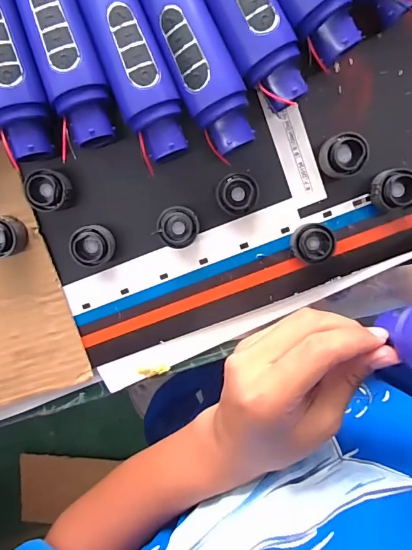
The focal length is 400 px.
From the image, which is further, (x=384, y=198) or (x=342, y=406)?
(x=384, y=198)

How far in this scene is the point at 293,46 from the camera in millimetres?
249

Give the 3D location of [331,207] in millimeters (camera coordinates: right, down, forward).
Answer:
(93, -50, 298)

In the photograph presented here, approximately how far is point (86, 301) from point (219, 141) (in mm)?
157

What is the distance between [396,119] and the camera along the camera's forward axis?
286 millimetres

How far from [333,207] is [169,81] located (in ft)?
0.477

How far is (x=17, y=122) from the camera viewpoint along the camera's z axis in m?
0.259

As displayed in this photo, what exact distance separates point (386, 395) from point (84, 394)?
0.260 metres

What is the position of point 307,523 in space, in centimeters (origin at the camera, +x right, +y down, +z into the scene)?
(6.4, 15.7, 25.4)

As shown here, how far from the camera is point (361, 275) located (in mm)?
304

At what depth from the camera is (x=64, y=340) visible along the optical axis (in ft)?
1.025

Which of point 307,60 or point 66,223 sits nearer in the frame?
point 307,60

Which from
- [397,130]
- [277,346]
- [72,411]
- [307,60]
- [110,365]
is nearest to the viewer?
[277,346]

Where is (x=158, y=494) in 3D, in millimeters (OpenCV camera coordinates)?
(-39, 181, 330)

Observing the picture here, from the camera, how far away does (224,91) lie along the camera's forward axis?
0.254 metres

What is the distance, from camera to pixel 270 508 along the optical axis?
0.268 meters

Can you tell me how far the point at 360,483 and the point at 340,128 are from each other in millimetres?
243

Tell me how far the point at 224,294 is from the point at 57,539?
26.5 cm

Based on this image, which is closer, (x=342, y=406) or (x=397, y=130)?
(x=342, y=406)

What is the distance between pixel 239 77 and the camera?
25.5cm

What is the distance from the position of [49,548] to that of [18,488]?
97.6cm

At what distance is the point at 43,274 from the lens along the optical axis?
0.301m

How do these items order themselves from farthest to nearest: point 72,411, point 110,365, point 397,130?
point 72,411 > point 110,365 > point 397,130
